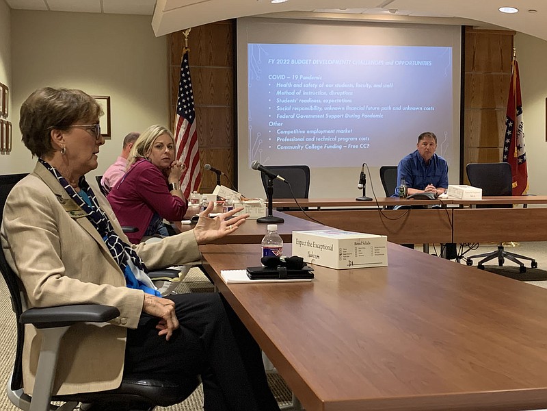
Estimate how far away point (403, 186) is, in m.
5.48
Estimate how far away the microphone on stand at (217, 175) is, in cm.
427.0
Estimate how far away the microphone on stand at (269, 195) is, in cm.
324.8
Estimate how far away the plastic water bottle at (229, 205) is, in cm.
404.7
